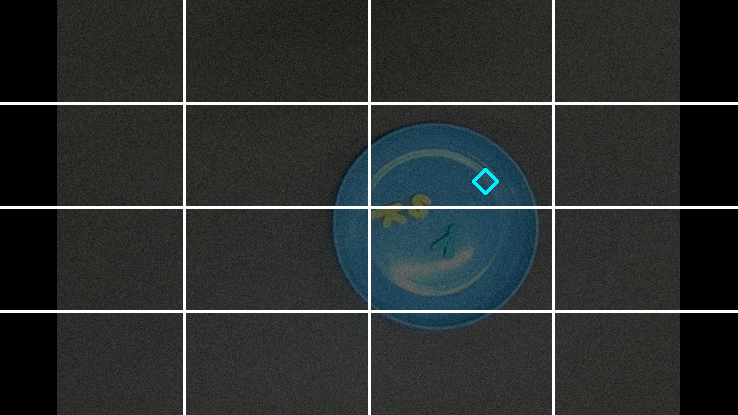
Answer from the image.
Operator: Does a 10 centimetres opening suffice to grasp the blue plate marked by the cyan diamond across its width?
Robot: no
